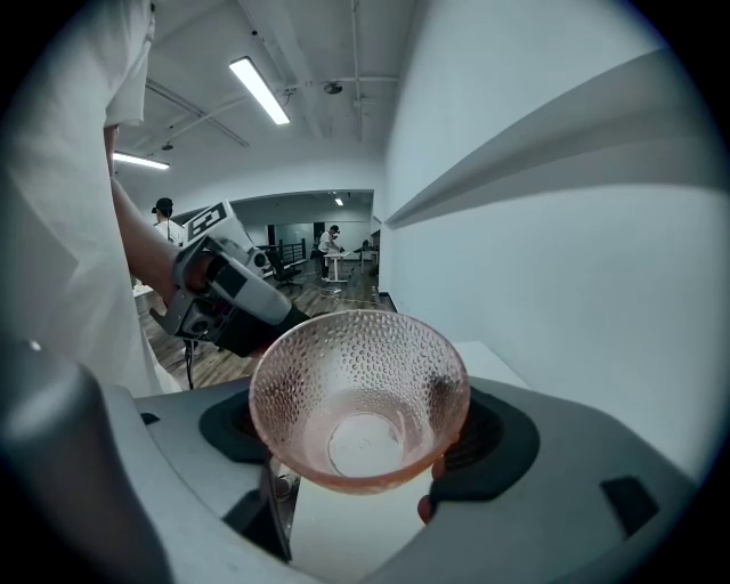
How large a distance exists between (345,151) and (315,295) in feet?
9.722

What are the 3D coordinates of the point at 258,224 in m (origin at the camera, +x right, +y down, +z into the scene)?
(-3.185, -2.013, 4.683)

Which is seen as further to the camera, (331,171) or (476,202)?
(331,171)

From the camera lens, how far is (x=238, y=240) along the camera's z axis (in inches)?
6.97

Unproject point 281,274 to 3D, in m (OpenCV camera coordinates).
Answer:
(-1.812, -0.344, 3.667)

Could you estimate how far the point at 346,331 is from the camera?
0.358 feet

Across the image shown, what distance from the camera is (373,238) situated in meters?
5.346

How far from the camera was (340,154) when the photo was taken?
110.60 inches

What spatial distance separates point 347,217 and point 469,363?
17.100 feet

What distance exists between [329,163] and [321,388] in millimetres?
3742

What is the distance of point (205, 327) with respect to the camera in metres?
0.152

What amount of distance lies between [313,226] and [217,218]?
5273 mm

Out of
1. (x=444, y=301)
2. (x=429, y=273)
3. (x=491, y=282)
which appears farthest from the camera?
(x=429, y=273)

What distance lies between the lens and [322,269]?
183.53 inches

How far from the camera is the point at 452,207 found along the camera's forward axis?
3.108 ft

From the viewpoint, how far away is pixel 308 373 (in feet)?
0.323

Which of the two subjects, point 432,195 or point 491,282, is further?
point 432,195
